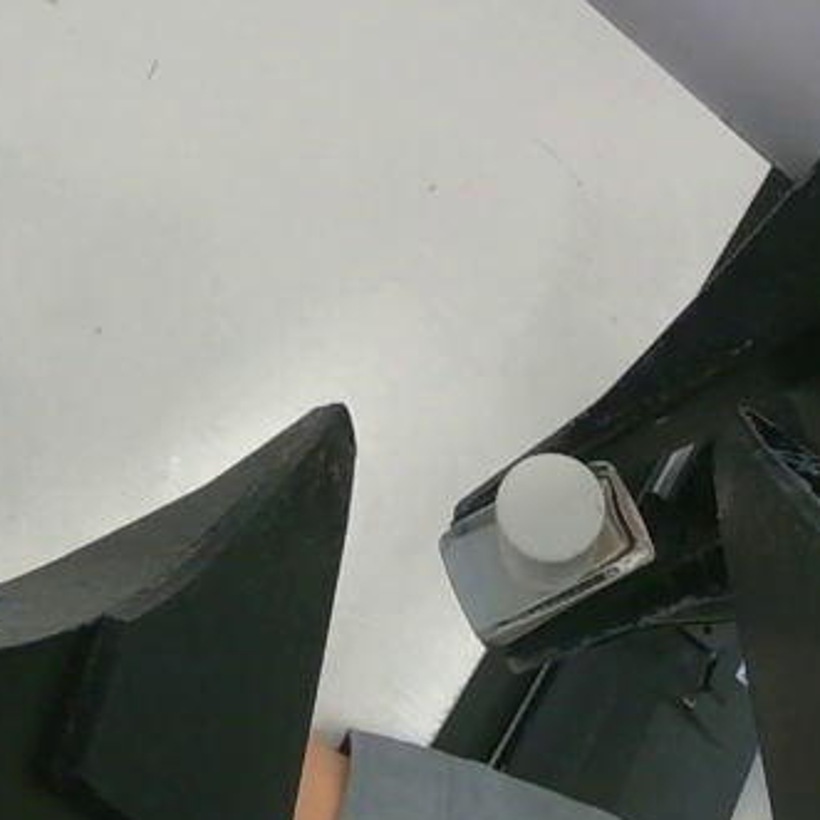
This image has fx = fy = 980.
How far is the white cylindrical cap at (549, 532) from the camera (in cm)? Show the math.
Actual span ≈ 2.0 cm
Edges: (549, 454), (549, 580)
Span in the image = 580 - 454 = 126 px
Distance = focal length × actual span / span in the image = 980 × 2.0 / 126 = 15.6 cm
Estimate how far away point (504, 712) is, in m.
0.51
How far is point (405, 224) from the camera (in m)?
0.58
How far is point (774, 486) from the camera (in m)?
0.11
